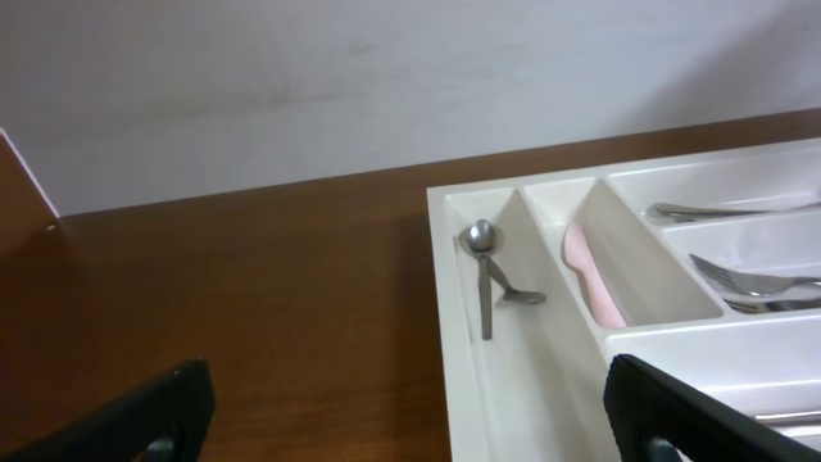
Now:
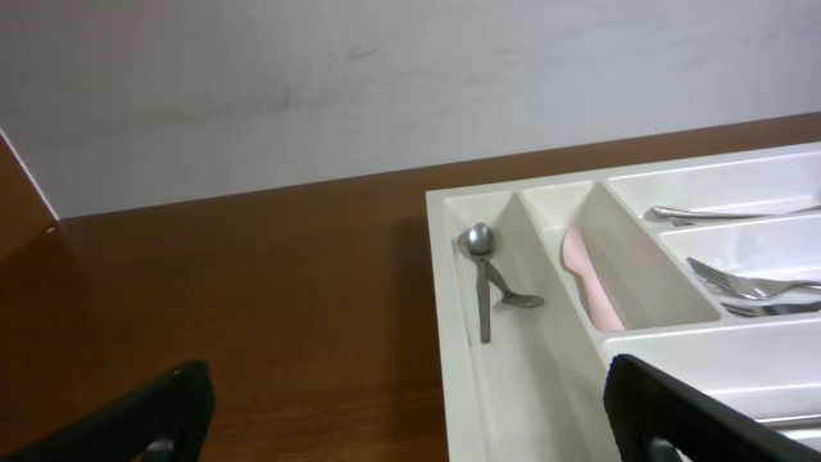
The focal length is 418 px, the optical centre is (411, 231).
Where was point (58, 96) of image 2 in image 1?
[56, 93]
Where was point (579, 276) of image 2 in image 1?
[581, 273]
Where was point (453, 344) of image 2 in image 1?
[455, 341]
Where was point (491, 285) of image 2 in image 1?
[493, 282]
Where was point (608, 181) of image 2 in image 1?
[610, 177]
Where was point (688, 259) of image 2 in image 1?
[690, 256]
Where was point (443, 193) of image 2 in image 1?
[444, 189]
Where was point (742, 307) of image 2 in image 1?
[744, 303]
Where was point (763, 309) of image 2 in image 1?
[766, 306]
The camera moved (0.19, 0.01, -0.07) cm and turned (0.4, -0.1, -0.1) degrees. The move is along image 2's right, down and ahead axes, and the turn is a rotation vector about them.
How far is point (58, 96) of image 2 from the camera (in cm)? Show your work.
In image 1: (56, 93)
Lens distortion: small
Corrected for the turn = (56, 93) rotated by (-0.4, 0.1, 0.1) degrees = (58, 96)
Parallax in x = 58 - 58 = 0 px, too small to triangulate
Depth ≈ 57.2 cm
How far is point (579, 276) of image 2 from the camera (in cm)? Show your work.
In image 1: (581, 273)
Lens distortion: small
Corrected for the turn = (581, 273) rotated by (-0.4, 0.1, 0.1) degrees = (582, 276)
Parallax in x = 582 - 579 = 3 px, too small to triangulate
Depth ≈ 37.4 cm
